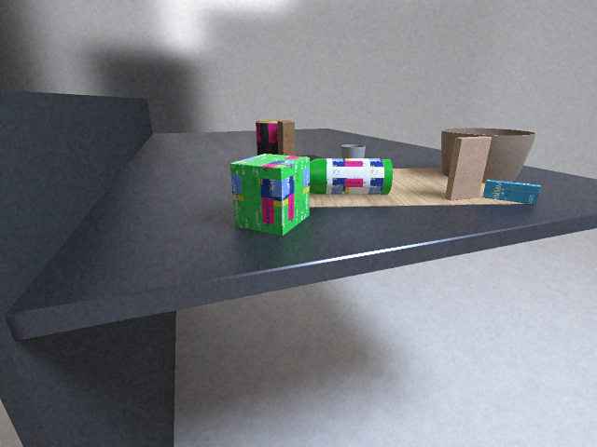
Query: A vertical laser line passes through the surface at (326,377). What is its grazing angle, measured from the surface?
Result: 90 degrees
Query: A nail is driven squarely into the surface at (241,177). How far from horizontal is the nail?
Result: 0 degrees
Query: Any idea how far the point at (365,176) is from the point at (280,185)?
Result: 22.1 cm
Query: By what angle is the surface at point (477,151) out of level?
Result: 90 degrees
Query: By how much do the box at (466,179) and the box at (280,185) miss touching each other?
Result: 26.5 cm
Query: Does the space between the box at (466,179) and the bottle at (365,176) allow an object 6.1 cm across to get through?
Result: yes
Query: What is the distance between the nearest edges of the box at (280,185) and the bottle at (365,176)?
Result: 8.1 cm
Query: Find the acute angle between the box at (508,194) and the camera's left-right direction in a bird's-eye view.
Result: 31 degrees
